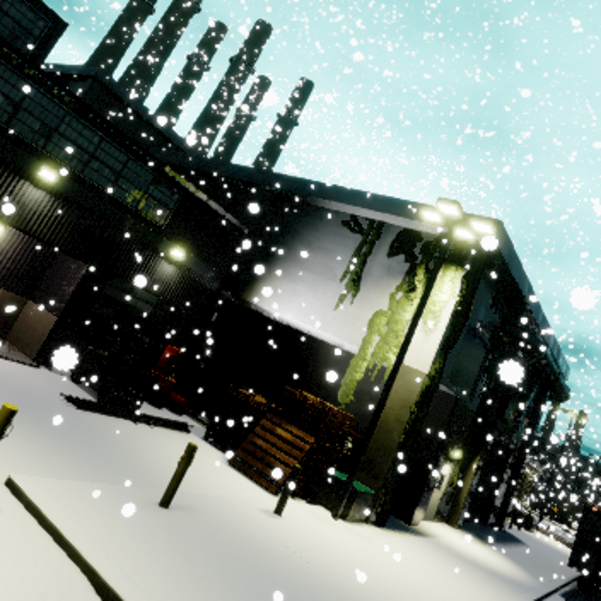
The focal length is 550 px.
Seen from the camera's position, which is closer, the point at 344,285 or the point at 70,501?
the point at 70,501

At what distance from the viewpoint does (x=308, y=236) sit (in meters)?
23.5

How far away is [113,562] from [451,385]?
15186 millimetres

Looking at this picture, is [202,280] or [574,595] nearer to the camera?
[202,280]

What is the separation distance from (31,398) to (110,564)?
7.74m

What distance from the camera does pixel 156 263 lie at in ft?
67.3

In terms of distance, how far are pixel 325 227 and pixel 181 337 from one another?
742cm

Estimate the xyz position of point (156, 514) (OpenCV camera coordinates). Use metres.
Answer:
(-2.49, 3.62, 10.29)

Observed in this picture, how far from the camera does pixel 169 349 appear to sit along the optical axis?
21310 mm

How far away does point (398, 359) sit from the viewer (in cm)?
1706

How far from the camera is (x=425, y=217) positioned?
18.5m

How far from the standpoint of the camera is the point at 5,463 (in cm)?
972

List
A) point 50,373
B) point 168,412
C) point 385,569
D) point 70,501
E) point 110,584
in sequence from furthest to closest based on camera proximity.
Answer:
point 168,412, point 50,373, point 385,569, point 70,501, point 110,584

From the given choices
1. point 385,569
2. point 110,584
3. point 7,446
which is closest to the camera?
point 110,584

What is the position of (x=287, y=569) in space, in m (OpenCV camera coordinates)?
(-0.20, 4.78, 10.85)

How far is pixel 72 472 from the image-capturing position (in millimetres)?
10788

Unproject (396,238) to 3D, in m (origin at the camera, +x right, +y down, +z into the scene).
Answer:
(3.82, -2.56, 21.20)

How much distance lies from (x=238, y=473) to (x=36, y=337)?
25.9 ft

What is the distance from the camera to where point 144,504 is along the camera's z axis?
1048 centimetres

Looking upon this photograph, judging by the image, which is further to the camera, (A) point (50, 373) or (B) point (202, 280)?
(B) point (202, 280)

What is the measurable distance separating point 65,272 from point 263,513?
10.6 m

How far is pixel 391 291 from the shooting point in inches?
814

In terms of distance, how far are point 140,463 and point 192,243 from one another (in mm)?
10137
